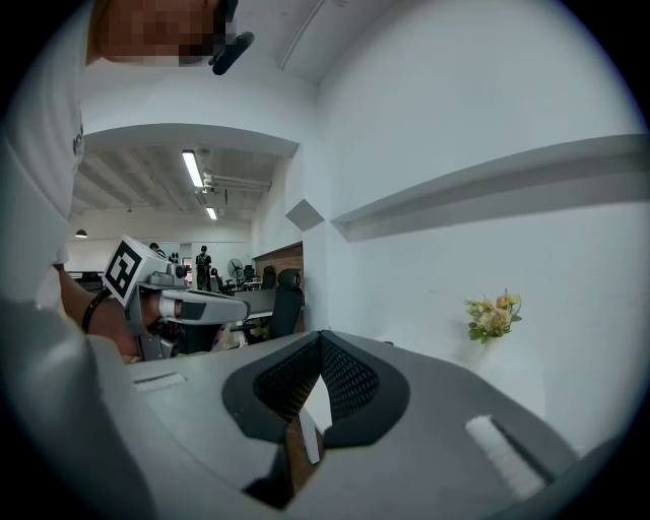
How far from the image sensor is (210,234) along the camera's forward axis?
196.26 inches

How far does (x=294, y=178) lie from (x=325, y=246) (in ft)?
2.044

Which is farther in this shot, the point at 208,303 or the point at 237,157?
the point at 237,157

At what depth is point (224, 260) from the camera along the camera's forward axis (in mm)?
5190

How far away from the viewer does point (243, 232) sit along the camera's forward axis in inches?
217.78

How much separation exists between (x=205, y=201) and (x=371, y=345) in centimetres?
477.5

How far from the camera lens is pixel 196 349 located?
0.158 meters

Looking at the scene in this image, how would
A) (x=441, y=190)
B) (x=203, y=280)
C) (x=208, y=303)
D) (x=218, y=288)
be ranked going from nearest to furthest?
(x=208, y=303)
(x=441, y=190)
(x=203, y=280)
(x=218, y=288)

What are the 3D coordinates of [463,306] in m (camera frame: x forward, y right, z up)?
(0.486, 0.578, -0.206)

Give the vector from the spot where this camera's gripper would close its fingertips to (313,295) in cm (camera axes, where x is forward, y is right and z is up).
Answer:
(109.9, -7.5, -25.8)

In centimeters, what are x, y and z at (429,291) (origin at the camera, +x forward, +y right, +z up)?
(62.3, 49.2, -16.7)

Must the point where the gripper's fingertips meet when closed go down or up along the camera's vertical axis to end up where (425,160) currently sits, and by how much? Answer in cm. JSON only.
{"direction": "up", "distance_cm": 42.1}

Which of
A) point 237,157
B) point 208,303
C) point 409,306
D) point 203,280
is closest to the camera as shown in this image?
point 208,303

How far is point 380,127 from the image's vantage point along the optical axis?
0.629 meters

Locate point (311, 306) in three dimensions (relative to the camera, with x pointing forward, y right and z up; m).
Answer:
(1.237, -0.102, -0.416)

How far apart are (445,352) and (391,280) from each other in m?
0.454

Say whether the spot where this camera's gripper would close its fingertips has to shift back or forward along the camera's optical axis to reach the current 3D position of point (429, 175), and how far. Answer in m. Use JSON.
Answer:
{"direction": "forward", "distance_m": 0.361}

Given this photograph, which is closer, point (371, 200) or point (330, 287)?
point (371, 200)

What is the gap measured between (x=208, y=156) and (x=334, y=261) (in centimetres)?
318.1

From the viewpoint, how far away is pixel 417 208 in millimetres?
663

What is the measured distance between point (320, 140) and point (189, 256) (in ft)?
20.626

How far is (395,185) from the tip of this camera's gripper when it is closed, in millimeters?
690

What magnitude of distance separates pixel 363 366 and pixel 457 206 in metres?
0.744

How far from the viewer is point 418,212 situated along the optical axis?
661 millimetres

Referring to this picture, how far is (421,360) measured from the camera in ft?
0.198

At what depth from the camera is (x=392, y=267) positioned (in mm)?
802

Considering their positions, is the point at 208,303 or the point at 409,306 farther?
the point at 409,306
